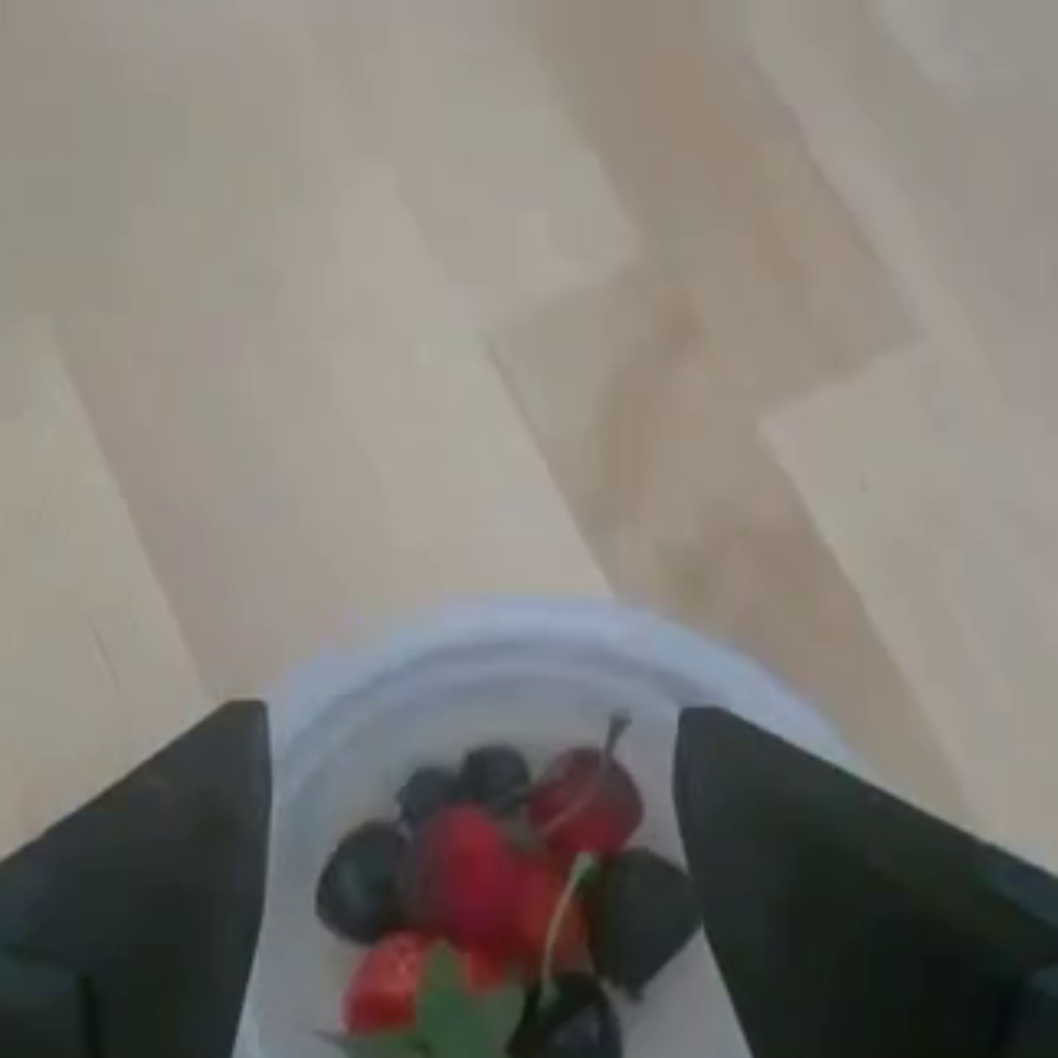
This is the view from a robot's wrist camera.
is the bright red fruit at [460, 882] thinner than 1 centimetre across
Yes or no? No.
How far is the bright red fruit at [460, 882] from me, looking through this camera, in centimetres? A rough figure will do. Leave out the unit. 20
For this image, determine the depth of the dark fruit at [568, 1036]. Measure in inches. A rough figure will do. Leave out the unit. 8
